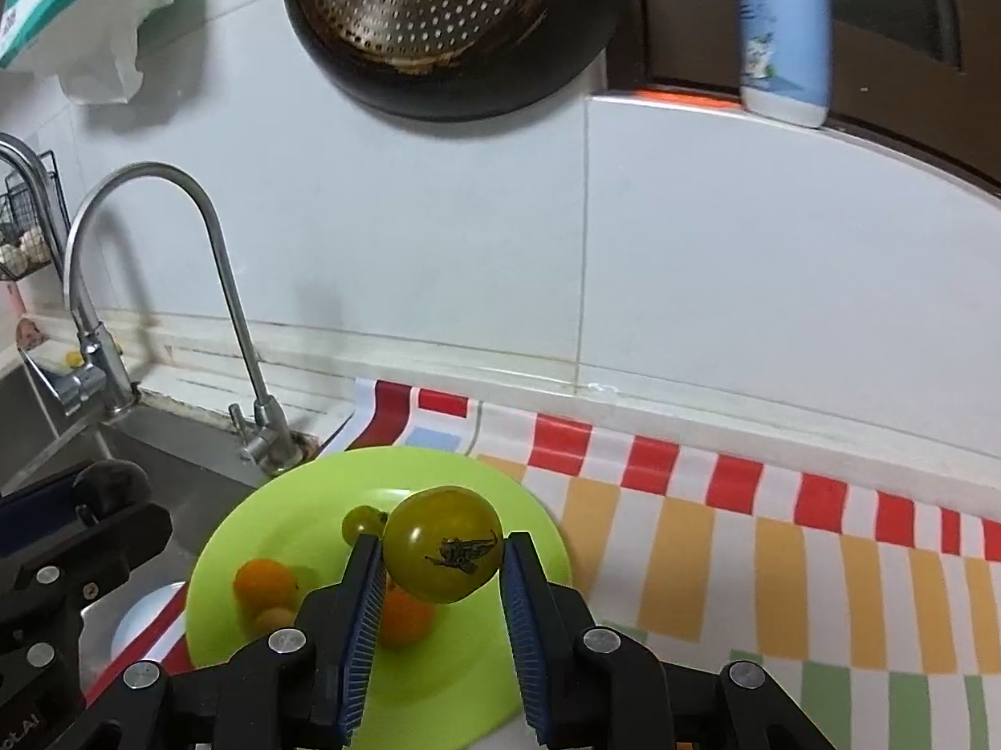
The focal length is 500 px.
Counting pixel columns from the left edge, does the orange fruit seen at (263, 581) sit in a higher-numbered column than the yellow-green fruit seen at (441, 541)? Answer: no
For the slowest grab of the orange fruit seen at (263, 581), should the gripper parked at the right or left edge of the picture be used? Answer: right
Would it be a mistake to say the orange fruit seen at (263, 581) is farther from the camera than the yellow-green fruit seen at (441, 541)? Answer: no
